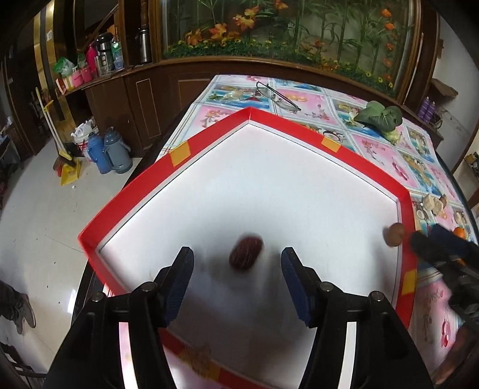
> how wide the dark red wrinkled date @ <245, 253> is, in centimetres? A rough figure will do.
Approx. 2 cm.
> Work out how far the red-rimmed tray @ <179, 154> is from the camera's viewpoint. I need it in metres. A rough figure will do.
Approx. 0.16 m.
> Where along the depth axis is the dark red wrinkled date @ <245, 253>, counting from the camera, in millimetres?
Approx. 130 mm.
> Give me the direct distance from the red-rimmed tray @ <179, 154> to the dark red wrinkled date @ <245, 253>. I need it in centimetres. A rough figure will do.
Approx. 11 cm.
